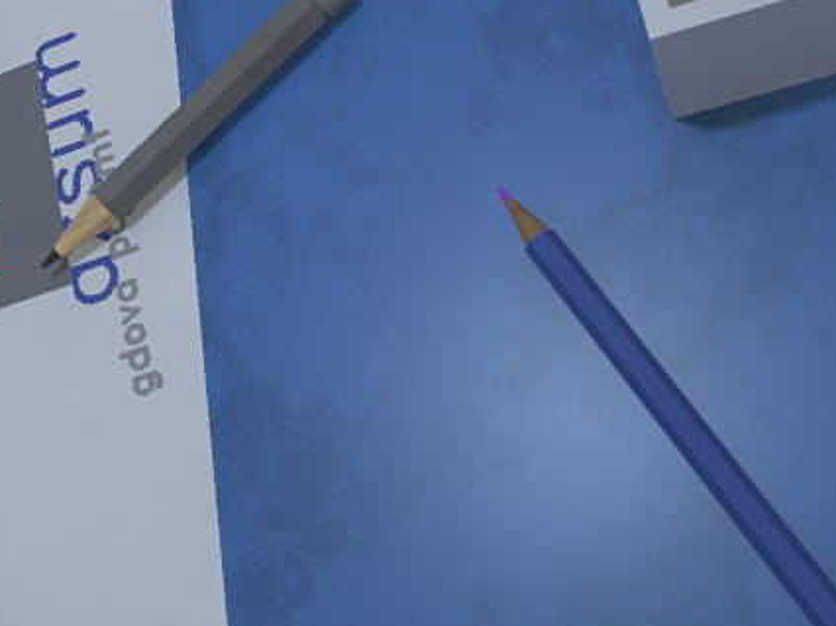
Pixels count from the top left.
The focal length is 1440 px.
How big is the gap between the gripper tips and the pencil near [209, 106] (centimeters)? Leave out the unit.
Answer:
21.7
How big is the gap between the gripper tips and the pencil near [709, 458] (centimeters)? Leave out the unit.
Answer:
17.7
How big is the gap between the gripper tips and the spot at pixel [803, 230] (centimeters)? Leave out the unit.
Answer:
20.2
